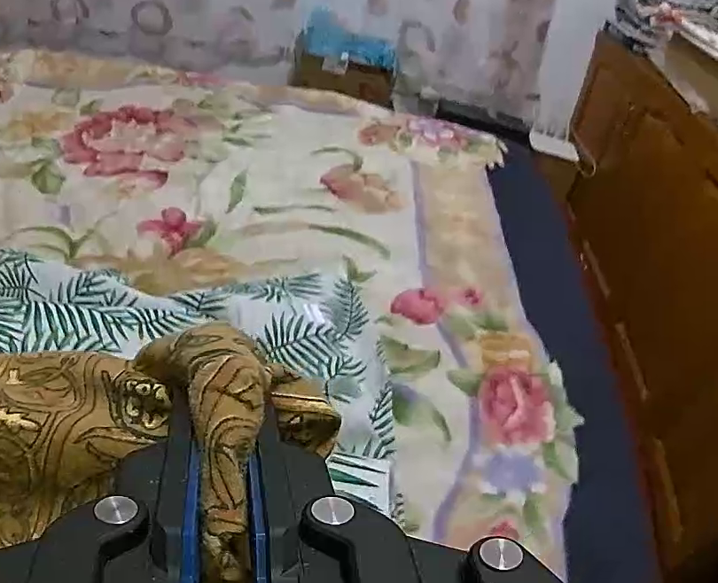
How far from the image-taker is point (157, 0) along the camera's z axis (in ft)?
5.45

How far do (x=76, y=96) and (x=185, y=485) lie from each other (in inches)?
47.23

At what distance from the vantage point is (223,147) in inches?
39.82

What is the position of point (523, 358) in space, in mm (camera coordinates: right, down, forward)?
(239, 95, 778)

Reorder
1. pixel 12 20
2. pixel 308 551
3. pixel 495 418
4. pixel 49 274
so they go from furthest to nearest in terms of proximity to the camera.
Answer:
pixel 12 20
pixel 495 418
pixel 49 274
pixel 308 551

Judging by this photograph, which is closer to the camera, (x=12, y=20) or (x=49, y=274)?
(x=49, y=274)

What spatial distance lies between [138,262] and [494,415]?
0.52 m

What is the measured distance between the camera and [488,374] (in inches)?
29.09

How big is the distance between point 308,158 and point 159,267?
42.6 centimetres

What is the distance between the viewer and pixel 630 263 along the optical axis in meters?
1.48

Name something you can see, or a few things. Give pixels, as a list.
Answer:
- palm-leaf sheet [67,309]
- cluttered wooden cabinet [714,265]

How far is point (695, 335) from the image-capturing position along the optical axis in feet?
3.81

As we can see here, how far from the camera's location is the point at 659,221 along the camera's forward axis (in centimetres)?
136.5

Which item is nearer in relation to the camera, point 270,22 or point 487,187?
point 487,187

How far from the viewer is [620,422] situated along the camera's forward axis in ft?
2.41

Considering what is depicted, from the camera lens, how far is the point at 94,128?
3.162 feet

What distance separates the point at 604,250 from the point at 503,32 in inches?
31.41

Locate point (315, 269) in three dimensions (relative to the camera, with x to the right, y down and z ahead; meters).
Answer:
(-0.064, -0.031, 0.814)
